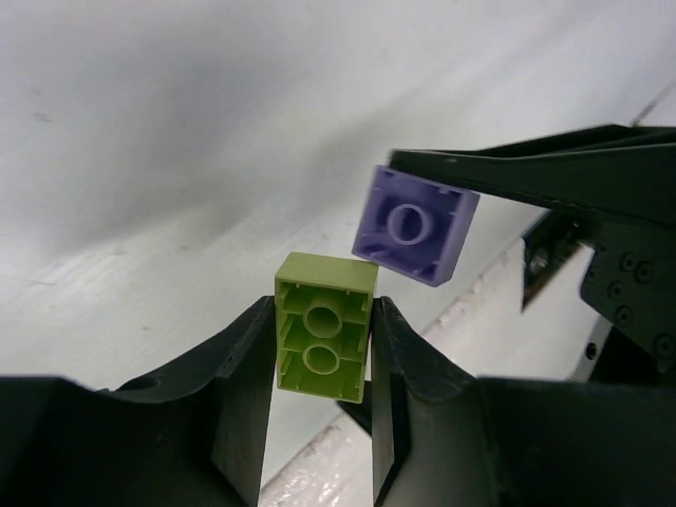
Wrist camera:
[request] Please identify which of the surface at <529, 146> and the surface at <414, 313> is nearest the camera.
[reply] Looks like the surface at <529, 146>.
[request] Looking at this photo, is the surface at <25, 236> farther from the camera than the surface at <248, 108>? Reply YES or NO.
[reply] NO
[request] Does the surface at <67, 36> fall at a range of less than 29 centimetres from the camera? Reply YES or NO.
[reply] YES
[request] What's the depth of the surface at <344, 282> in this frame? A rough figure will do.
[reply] 13 centimetres.
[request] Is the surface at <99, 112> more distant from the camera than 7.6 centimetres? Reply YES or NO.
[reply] YES
